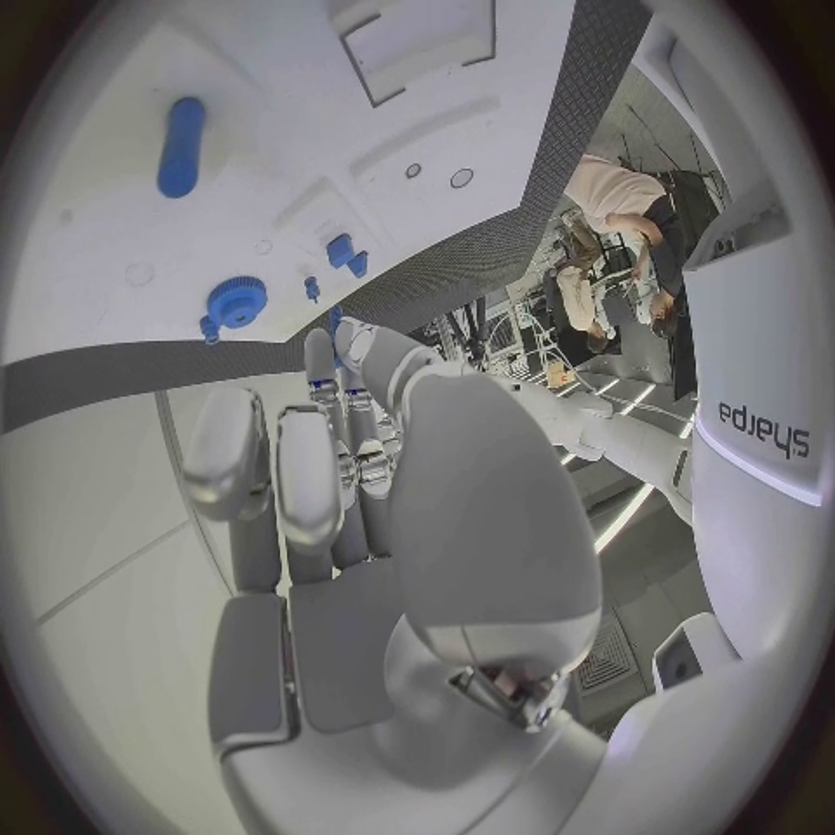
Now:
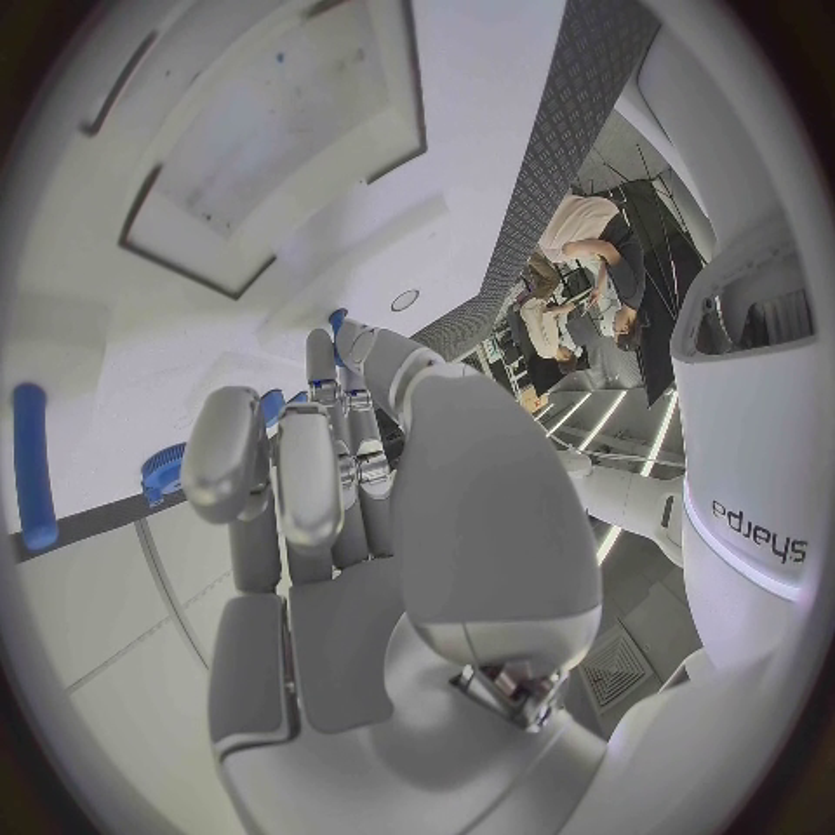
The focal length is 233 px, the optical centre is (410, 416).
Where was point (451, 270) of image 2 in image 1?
[499, 166]
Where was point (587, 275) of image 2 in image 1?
[629, 255]
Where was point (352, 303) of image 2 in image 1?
[425, 161]
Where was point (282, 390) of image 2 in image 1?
[350, 239]
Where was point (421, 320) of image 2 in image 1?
[470, 214]
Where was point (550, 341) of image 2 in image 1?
[585, 312]
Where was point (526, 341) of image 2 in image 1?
[560, 311]
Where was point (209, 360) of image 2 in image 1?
[311, 173]
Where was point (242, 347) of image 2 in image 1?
[339, 169]
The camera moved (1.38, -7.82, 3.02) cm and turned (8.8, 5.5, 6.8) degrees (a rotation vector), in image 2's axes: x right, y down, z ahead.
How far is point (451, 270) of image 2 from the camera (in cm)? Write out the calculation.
In image 1: (499, 166)
Lens distortion: too large to triangulate
Estimated depth ≈ 16.3 cm
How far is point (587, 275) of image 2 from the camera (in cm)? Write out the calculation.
In image 1: (629, 255)
Lens distortion: too large to triangulate
Estimated depth ≈ 182.0 cm
